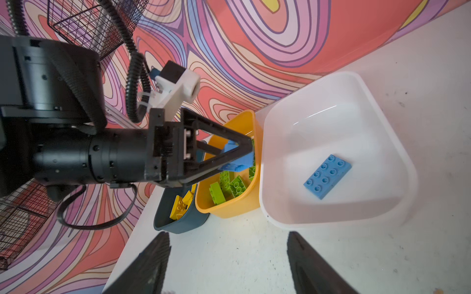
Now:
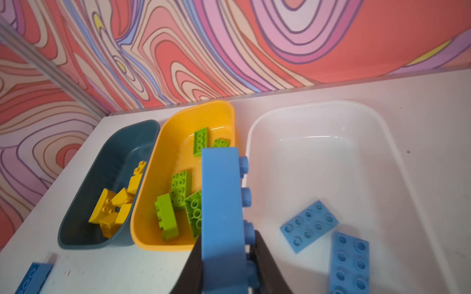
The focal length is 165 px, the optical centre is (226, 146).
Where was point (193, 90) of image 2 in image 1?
[227, 115]
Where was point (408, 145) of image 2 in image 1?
[406, 88]
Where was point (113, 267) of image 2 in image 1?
[188, 246]
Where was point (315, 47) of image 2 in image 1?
[309, 49]
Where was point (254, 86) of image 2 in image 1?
[273, 95]
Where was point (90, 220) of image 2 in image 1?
[170, 216]
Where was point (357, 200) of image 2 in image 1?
[364, 144]
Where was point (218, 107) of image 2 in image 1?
[244, 116]
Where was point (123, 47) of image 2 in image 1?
hidden
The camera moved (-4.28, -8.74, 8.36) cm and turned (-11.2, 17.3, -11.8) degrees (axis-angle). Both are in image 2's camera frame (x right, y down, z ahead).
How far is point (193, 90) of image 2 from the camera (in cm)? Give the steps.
In image 1: (227, 115)
Lens distortion: small
Without the rotation = (227, 115) rotated by (11.2, -17.3, 11.8) degrees = (185, 73)
Shift in y = 73 - 90 = -17 px
Pixels from centre = 73 - 146 = -73 px
Depth = (focal length * move down - pixels from centre * move ahead) / shift = (165 * (-8.74) - (-73) * 8.36) / (-17) = (-1442.1 - (-610.28)) / (-17) = -831.82 / (-17) = 48.9 cm
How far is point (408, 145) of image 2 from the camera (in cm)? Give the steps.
In image 1: (406, 88)
Lens distortion: small
Without the rotation = (406, 88) rotated by (11.2, -17.3, 11.8) degrees = (338, 96)
Shift in x = 338 - 408 = -70 px
Pixels from centre = 338 - 226 = 112 px
Depth = (focal length * move right - pixels from centre * move ahead) / shift = (165 * (-4.28) - 112 * 8.36) / (-70) = (-706.2 - 936.32) / (-70) = -1642.52 / (-70) = 23.5 cm
